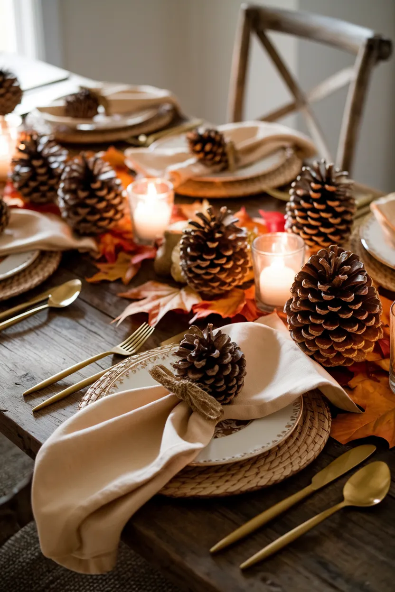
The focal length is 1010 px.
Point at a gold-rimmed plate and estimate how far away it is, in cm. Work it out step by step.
Pixel: (226, 432)
Opposite edges: (107, 374), (279, 443)
Size in the image = √((279 - 107)² + (443 - 374)²) = 185 px
Physical size ≈ 22.4 cm
Depth = focal length × physical size / size in the image = 1010 × 22.4 / 185 = 122.3 cm
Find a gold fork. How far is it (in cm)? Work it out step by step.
Pixel: (89, 360)
Opposite edges: (23, 395), (148, 326)
Size in the image = √((148 - 23)² + (395 - 326)²) = 143 px
Physical size ≈ 19.8 cm
Depth = focal length × physical size / size in the image = 1010 × 19.8 / 143 = 139.8 cm
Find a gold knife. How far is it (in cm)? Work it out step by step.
Pixel: (301, 494)
Opposite edges: (211, 551), (373, 445)
Size in the image = √((373 - 211)² + (551 - 445)²) = 194 px
Physical size ≈ 22.3 cm
Depth = focal length × physical size / size in the image = 1010 × 22.3 / 194 = 116.1 cm
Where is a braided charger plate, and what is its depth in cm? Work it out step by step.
Pixel: (245, 468)
Opposite edges: (80, 404), (309, 463)
Size in the image = √((309 - 80)² + (463 - 404)²) = 236 px
Physical size ≈ 27.7 cm
Depth = focal length × physical size / size in the image = 1010 × 27.7 / 236 = 118.5 cm
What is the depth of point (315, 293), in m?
1.28
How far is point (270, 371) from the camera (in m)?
1.29
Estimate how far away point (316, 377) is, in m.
1.23
